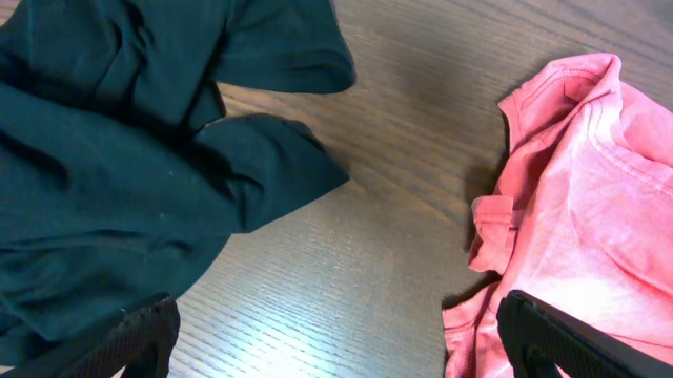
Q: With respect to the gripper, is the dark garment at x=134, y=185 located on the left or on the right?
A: Should be left.
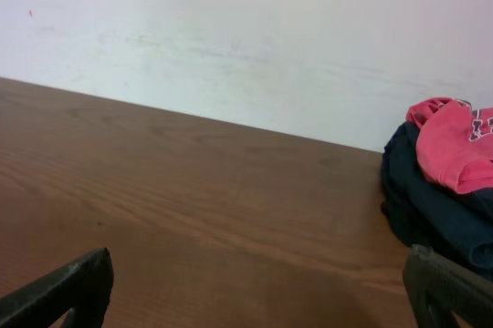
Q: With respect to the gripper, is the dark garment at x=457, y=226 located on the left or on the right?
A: Should be right.
